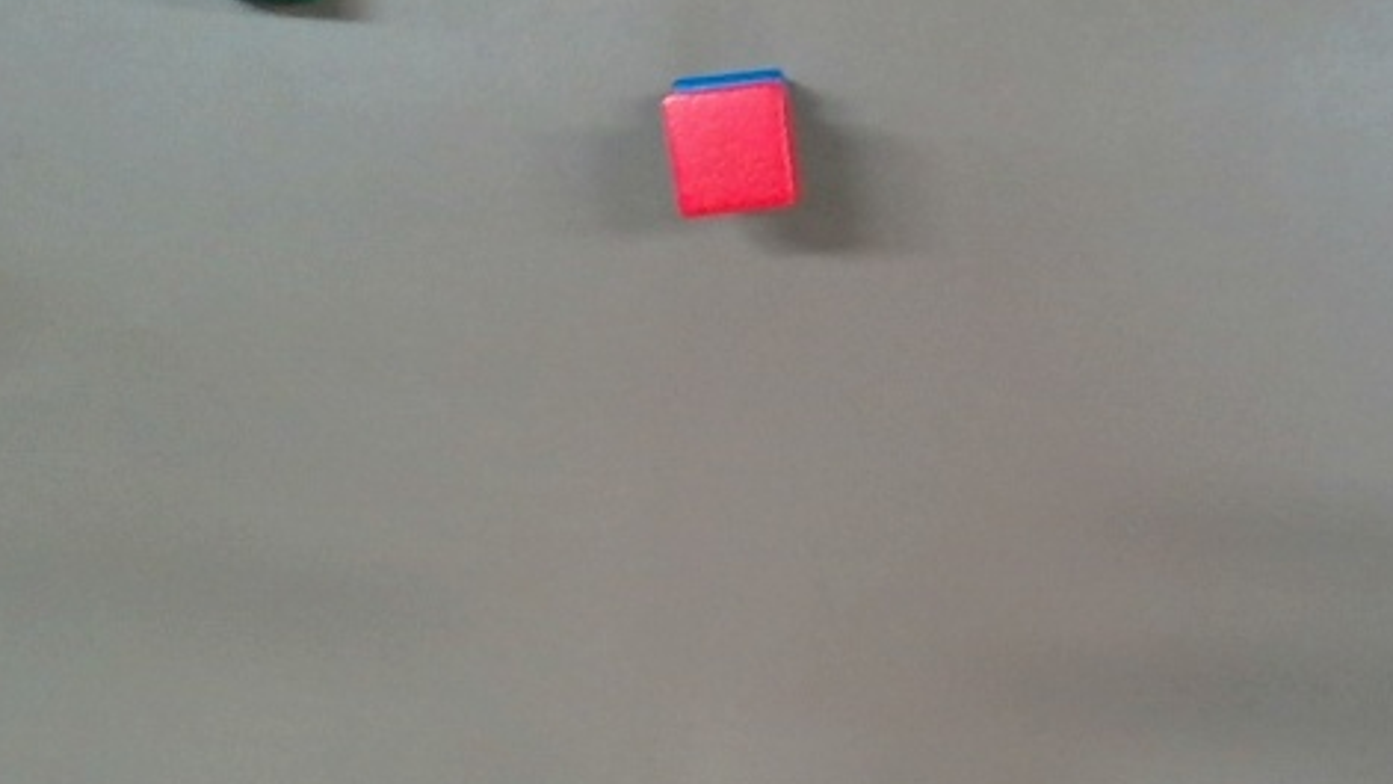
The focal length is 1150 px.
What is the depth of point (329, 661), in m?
0.647
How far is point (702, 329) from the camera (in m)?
0.589
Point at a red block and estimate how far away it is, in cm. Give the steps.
Pixel: (729, 131)
Edge pixels: (724, 85), (738, 211)
Span in the image = √((738 − 724)² + (211 − 85)²) = 127 px
Actual span ≈ 5.3 cm
Distance = focal length × actual span / span in the image = 1150 × 5.3 / 127 = 48.0 cm
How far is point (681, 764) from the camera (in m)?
0.661
